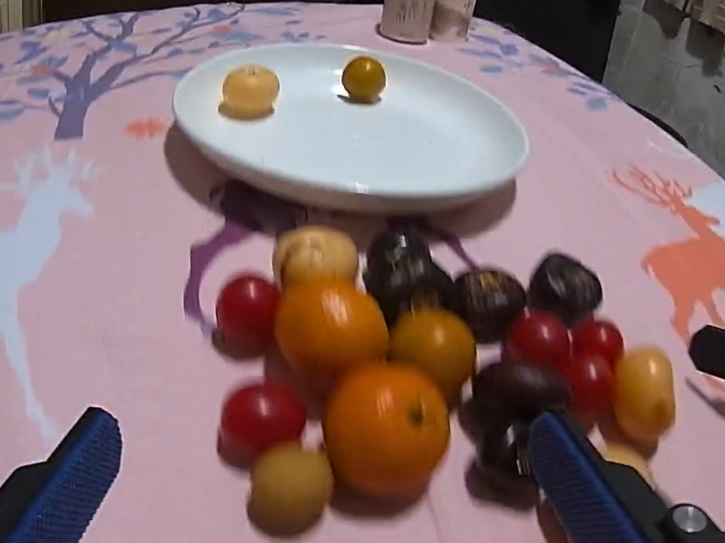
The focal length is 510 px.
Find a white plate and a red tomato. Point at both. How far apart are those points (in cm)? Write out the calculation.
White plate: pixel (434, 146), depth ~ 37.0 cm
Red tomato: pixel (265, 415), depth ~ 17.0 cm
Gap in the image plane ~ 18.0 cm
Depth gap = 37.0 - 17.0 = 20.0 cm
Straight-line distance = sqrt(gap in the image plane**2 + depth gap**2) = sqrt(18.0**2 + 20.0**2) = 26.9 cm
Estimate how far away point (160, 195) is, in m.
0.298
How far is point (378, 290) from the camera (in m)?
0.223
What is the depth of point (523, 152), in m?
0.319
